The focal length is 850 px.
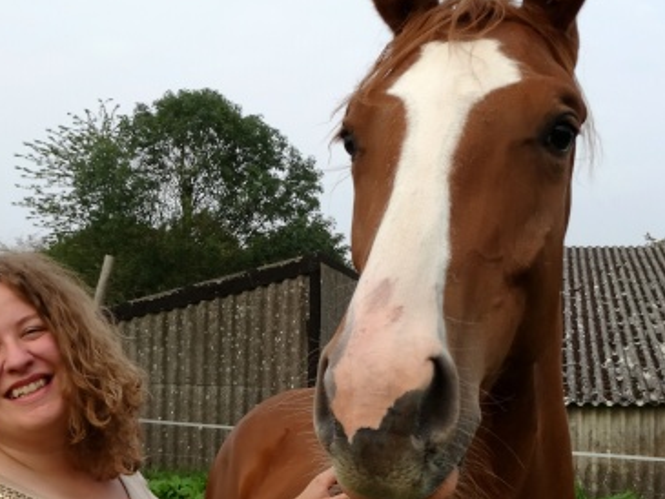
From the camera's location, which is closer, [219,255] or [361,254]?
[361,254]

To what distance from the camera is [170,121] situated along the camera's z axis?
111 feet

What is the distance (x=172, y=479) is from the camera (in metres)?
10.7

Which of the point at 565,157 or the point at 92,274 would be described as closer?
the point at 565,157

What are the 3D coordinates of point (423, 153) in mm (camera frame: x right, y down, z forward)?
(152, -159, 1465)

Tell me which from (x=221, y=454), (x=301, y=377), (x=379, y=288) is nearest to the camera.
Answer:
(x=379, y=288)

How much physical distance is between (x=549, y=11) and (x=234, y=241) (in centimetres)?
3097

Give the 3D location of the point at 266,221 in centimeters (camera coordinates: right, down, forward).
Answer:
(-257, -106, 3328)

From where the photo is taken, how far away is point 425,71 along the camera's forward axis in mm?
1597

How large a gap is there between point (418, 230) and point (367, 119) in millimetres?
379

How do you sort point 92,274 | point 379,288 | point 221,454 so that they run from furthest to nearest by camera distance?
point 92,274 > point 221,454 > point 379,288

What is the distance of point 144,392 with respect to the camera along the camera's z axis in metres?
1.98

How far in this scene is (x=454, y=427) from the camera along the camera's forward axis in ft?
3.86

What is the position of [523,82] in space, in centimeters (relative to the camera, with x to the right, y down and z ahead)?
(34, -29, 156)

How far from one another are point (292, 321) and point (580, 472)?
585 cm

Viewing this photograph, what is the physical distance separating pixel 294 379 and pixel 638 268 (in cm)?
1166

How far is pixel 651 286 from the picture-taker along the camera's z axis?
19.6 m

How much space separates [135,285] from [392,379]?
99.6 feet

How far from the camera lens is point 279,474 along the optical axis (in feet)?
11.1

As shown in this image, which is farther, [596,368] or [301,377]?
[596,368]

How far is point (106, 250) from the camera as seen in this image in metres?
30.2

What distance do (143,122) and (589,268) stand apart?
19481 millimetres

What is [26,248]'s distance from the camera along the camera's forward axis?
199 centimetres
